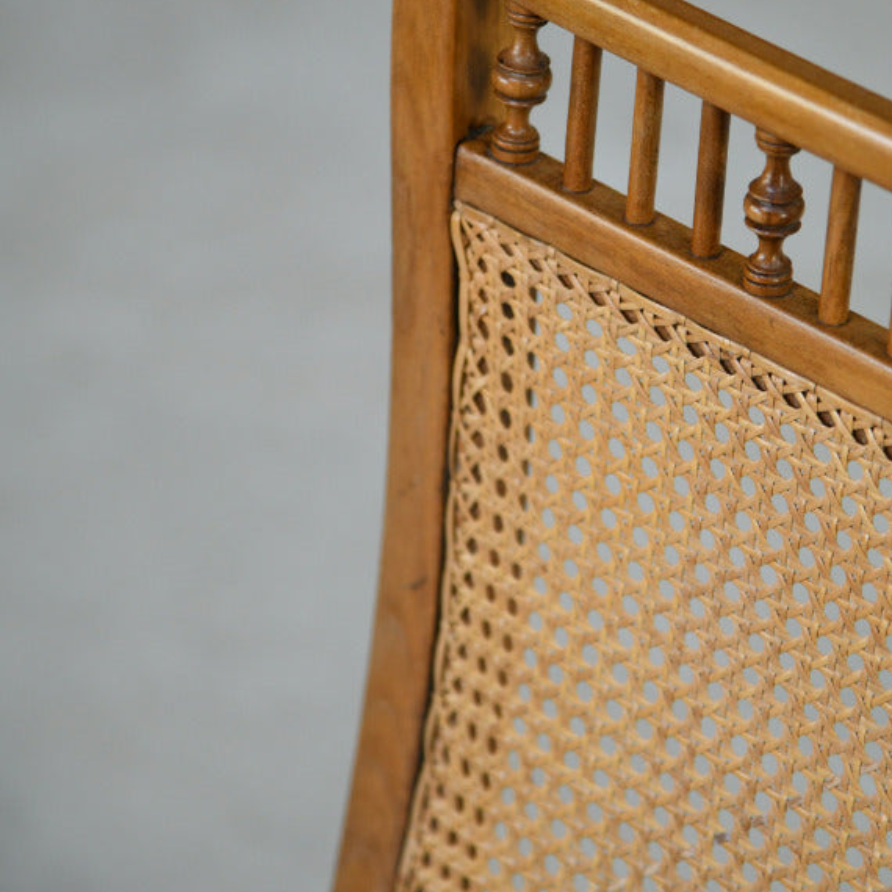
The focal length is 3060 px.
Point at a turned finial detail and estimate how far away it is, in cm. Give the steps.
Position in the image: (772, 218)
Endpoints: (767, 296), (776, 136)
Size in pixels = sqrt((776 - 767)^2 + (296 - 136)^2) = 160 px
Physical size: about 5.2 cm
Depth = focal length * physical size / size in pixels = 3060 * 5.2 / 160 = 99.5 cm
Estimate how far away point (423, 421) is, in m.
1.130
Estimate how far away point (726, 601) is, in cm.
106.6
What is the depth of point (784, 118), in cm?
95.3
